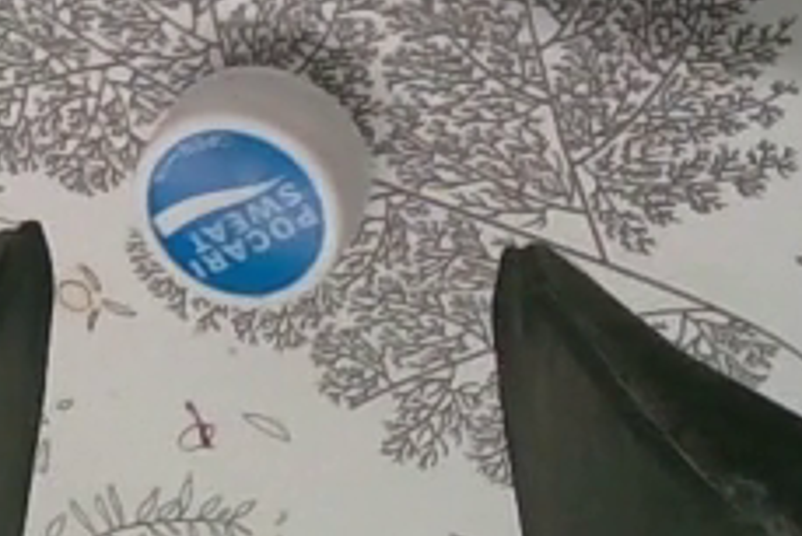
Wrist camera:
Q: Width of the white bottle cap greater than 57 millimetres? Write 1 for yes and 0 for no.
A: 0
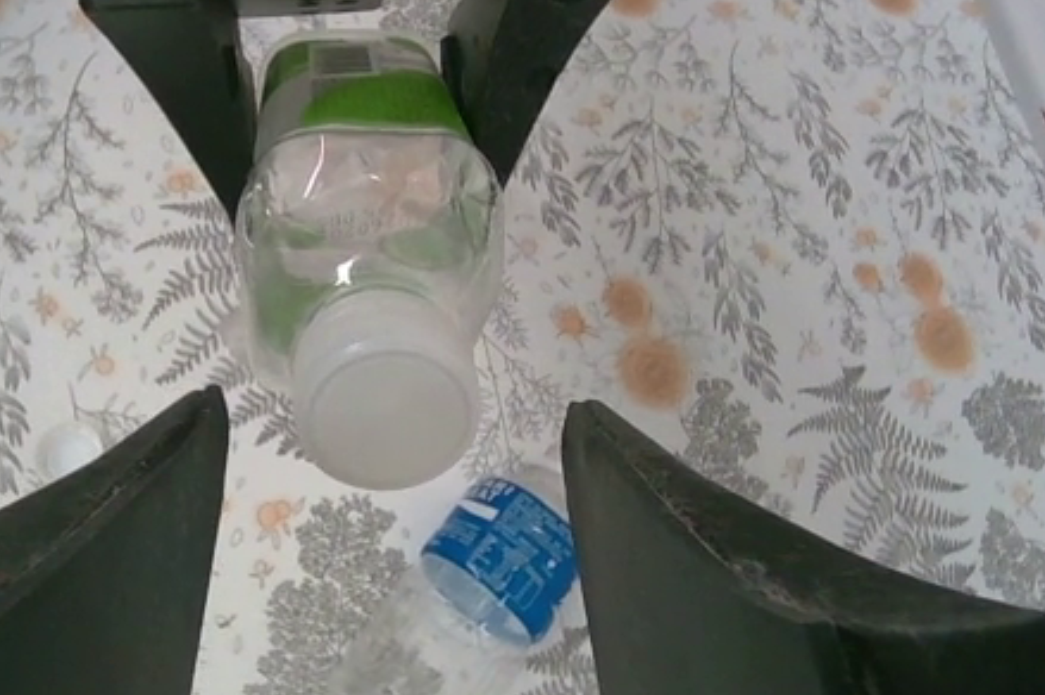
Q: Width of the white cap seen at (386,384) greater than 10 millimetres? Write 1 for yes and 0 for no.
A: 1
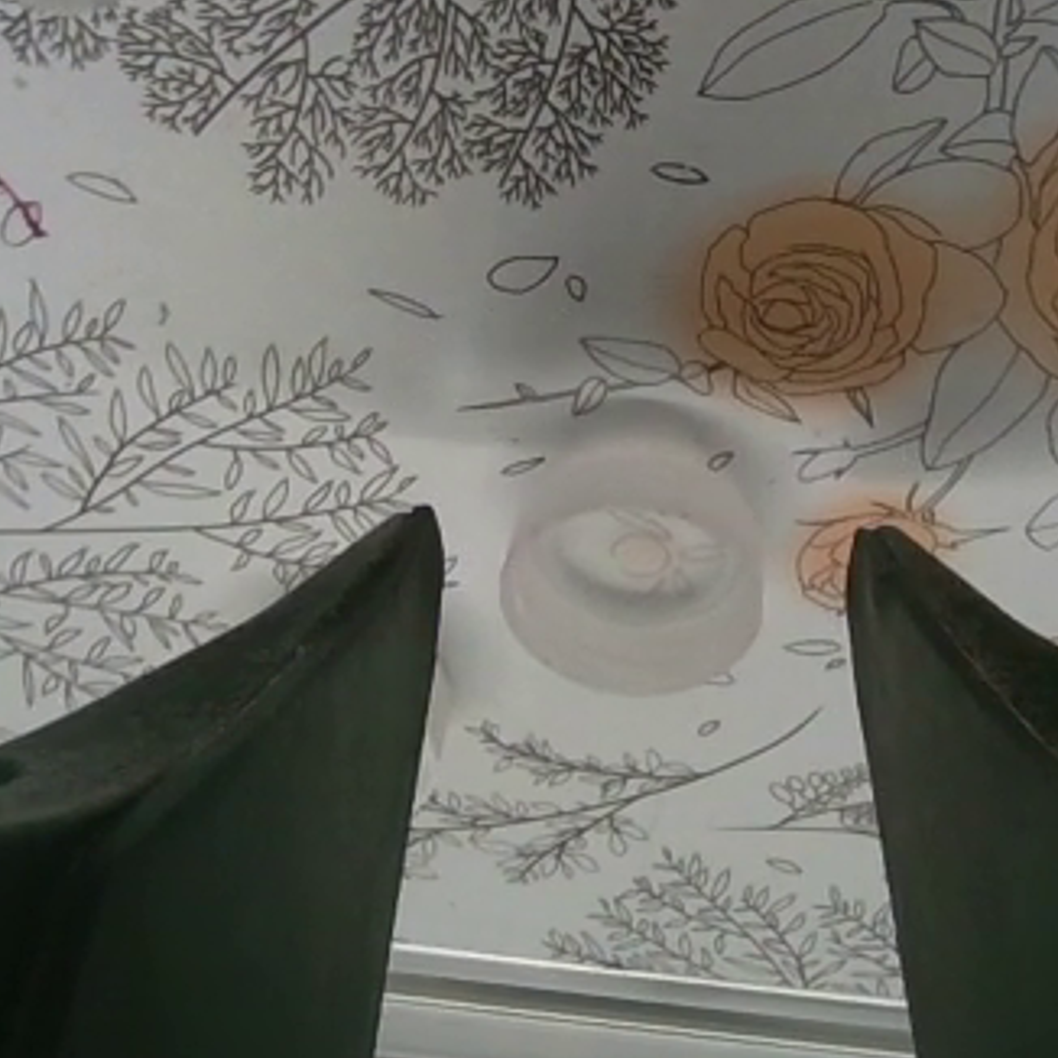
Q: Width of the small white bottle cap seen at (631,582) greater than 16 millimetres? Write 1 for yes and 0 for no.
A: 1
